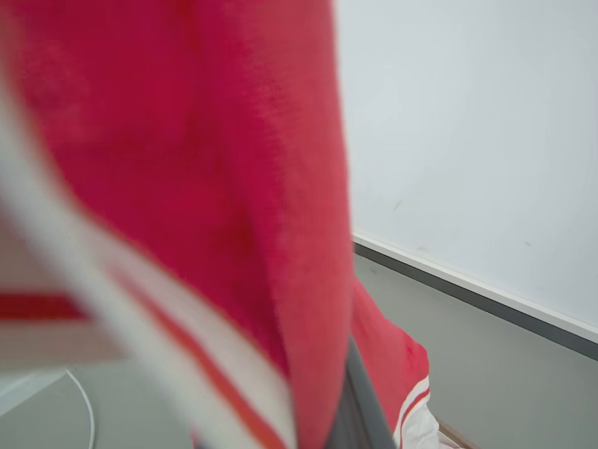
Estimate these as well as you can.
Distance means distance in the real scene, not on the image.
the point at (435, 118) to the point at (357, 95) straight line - 19 centimeters
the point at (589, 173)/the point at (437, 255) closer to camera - the point at (589, 173)
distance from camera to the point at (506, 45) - 47 centimeters
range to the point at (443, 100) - 58 centimeters
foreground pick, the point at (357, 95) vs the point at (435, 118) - the point at (435, 118)
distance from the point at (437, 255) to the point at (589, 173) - 33 centimeters
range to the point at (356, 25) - 64 centimeters
